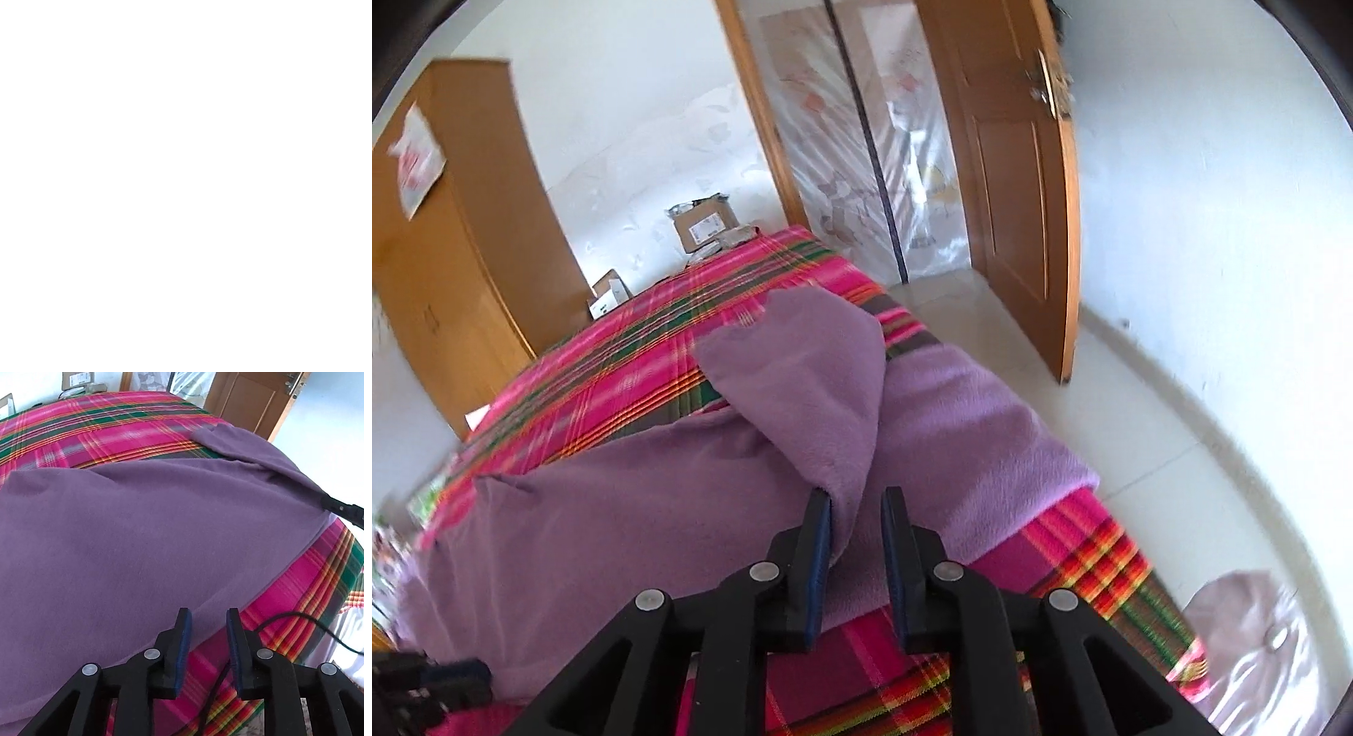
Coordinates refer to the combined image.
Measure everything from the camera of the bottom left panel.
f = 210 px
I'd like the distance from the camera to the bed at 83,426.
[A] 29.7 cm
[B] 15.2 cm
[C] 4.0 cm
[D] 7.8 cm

A

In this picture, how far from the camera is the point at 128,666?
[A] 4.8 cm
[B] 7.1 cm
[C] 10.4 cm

B

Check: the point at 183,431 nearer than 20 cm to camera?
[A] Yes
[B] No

B

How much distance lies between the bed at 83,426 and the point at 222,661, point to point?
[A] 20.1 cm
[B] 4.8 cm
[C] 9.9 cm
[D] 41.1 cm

D

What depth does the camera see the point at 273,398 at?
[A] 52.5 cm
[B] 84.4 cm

B

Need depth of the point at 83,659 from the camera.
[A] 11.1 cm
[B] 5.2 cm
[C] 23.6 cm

A

